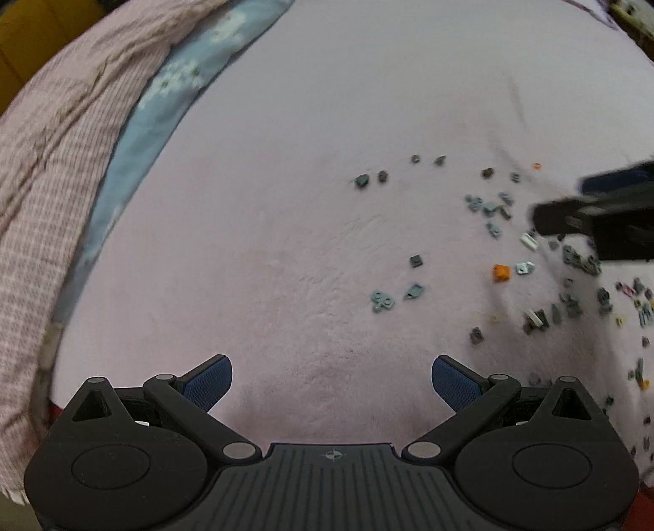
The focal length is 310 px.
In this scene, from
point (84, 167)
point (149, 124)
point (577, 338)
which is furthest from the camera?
point (149, 124)

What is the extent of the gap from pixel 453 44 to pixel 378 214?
1.312 feet

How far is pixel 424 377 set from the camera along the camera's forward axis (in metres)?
0.21

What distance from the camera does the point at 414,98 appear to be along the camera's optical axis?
0.33m

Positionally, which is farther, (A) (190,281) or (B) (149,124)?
(B) (149,124)

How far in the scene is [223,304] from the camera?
0.25m

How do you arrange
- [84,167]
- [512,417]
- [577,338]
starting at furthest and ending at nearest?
[84,167], [577,338], [512,417]

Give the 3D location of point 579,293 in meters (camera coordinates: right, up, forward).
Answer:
(0.227, -0.021, 0.212)

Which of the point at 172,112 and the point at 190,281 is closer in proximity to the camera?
the point at 190,281

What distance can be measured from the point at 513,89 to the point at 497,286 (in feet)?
1.05

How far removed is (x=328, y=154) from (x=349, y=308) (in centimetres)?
16.0

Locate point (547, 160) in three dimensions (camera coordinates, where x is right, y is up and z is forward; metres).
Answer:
(0.247, 0.124, 0.276)

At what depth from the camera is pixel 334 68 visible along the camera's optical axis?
1.254 feet

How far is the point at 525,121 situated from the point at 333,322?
1.121 feet

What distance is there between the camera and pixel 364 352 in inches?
8.61

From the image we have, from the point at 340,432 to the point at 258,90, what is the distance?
0.41 metres

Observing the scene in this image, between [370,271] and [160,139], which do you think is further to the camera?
[160,139]

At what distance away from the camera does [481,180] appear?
0.27 meters

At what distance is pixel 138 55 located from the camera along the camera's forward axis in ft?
1.01

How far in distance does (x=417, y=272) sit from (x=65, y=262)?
35.3 centimetres

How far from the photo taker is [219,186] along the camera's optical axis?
0.996ft

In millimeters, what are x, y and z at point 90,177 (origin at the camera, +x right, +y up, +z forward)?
(-277, 107, 278)

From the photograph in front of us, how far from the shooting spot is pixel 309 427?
200mm
